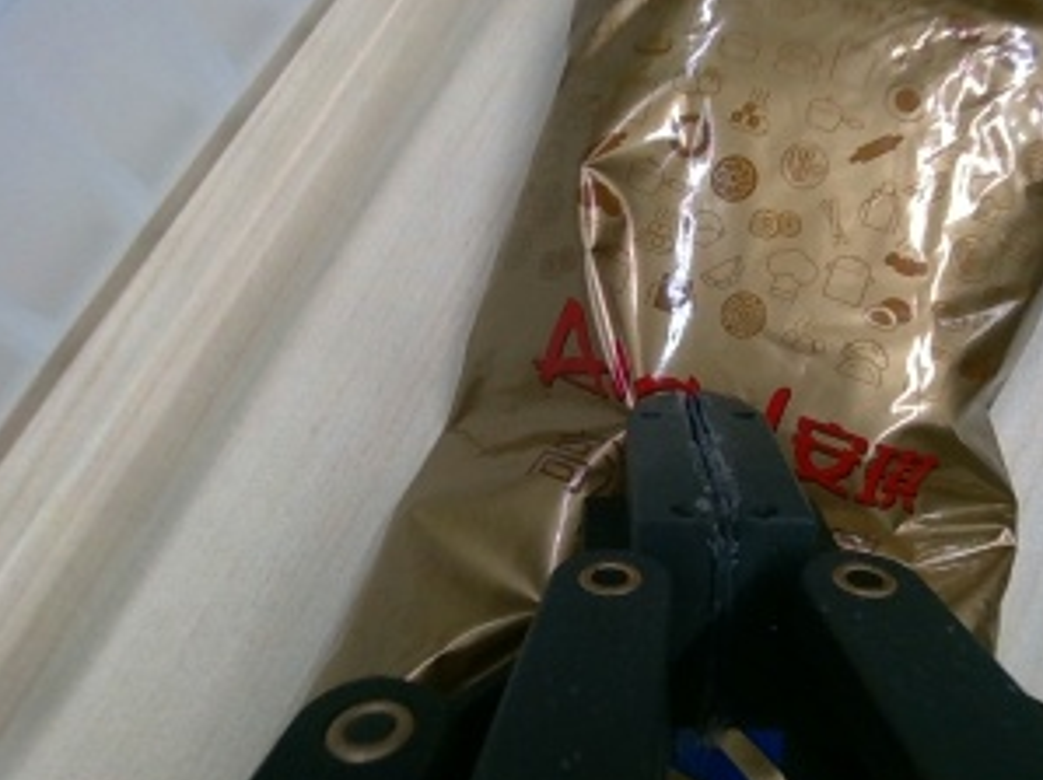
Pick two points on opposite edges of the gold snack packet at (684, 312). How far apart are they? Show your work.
Actual span: about 6.6 cm
Edge pixels: (500, 252), (986, 410)
Apparent span = sqrt((986 - 500)^2 + (410 - 252)^2) = 511 px
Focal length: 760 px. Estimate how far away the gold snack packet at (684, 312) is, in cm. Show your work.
Distance = focal length * actual span / apparent span = 760 * 6.6 / 511 = 9.8 cm
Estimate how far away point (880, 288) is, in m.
0.094
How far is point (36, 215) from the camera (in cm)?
13.4
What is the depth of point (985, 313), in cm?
9.5
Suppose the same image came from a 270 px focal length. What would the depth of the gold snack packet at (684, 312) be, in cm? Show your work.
Distance = focal length * actual span / apparent span = 270 * 6.6 / 511 = 3.5 cm
